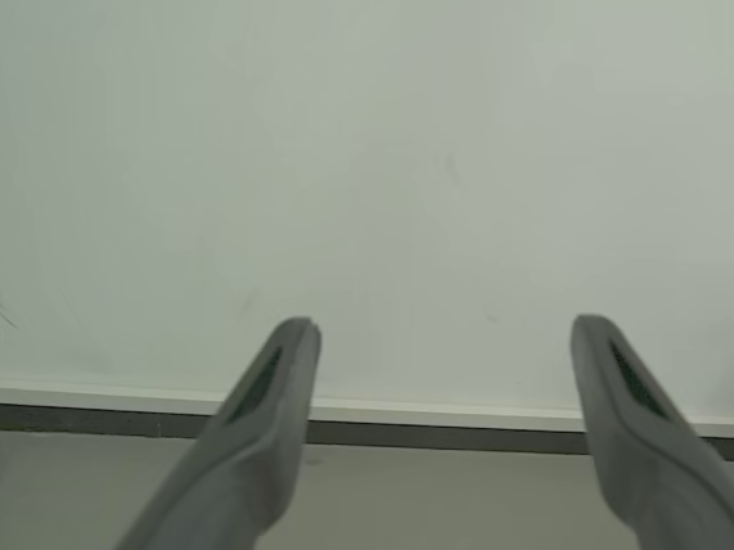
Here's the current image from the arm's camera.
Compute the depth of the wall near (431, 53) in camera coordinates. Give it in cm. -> about 58.1 centimetres
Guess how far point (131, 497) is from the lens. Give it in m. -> about 0.705 metres
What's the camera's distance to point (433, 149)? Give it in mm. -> about 623 millimetres
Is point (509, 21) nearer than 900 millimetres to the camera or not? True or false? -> true
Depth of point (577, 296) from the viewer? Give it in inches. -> about 27.6 inches
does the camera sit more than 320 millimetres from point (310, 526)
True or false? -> true
